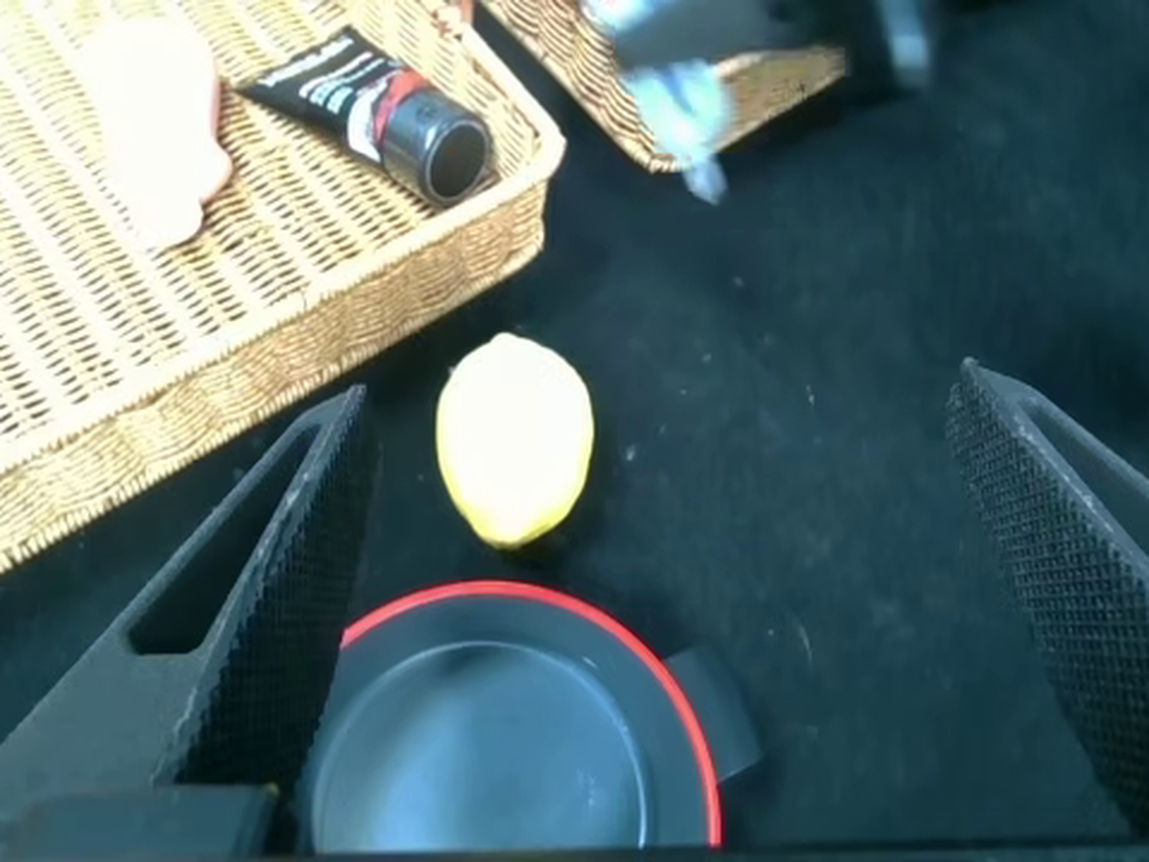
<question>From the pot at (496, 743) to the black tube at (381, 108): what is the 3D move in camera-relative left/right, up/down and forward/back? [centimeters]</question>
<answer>6.1 cm left / 27.0 cm up / 5.7 cm forward</answer>
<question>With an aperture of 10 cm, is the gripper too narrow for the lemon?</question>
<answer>no</answer>
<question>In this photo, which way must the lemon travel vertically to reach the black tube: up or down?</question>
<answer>up</answer>
